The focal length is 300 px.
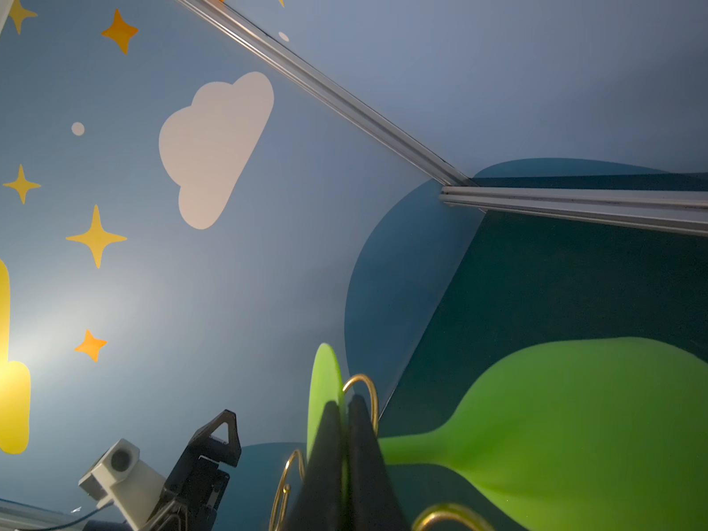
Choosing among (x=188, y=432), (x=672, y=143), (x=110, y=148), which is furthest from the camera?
(x=188, y=432)

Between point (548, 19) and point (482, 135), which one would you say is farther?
point (482, 135)

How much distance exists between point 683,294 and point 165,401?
0.861 m

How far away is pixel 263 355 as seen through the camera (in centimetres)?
68.0

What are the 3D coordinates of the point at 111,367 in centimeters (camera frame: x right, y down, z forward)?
(-50.3, 19.6, 60.6)

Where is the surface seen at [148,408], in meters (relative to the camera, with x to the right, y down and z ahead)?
(-0.447, 0.288, 0.645)

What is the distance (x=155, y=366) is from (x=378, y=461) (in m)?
0.720

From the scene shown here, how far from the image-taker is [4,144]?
471mm

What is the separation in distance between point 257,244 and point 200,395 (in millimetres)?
347

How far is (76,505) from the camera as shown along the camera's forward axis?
2.163 feet

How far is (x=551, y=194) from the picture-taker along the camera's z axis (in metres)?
0.429

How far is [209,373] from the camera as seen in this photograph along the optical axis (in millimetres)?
661

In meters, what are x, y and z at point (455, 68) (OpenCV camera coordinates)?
(0.116, -0.213, 0.336)

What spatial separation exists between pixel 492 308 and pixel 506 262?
0.085 m

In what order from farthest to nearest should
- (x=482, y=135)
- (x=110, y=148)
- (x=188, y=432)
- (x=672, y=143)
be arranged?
(x=188, y=432), (x=110, y=148), (x=482, y=135), (x=672, y=143)

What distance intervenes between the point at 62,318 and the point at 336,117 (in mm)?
658

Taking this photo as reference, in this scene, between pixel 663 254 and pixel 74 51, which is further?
pixel 74 51

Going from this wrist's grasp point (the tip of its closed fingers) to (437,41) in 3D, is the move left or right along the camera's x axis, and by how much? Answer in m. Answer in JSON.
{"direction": "right", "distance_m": 0.095}

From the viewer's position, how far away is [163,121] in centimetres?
52.1

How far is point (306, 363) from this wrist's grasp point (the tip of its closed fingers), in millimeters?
645

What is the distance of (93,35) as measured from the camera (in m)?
0.463

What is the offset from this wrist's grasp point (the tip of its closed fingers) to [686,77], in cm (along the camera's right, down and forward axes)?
(25.3, -17.4, 12.9)

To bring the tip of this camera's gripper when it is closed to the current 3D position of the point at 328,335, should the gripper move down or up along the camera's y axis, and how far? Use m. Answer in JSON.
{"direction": "down", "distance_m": 0.105}

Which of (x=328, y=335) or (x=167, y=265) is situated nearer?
(x=167, y=265)

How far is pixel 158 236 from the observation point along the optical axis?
1.860 ft

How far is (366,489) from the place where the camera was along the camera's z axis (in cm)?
6.5

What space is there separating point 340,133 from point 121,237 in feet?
1.553
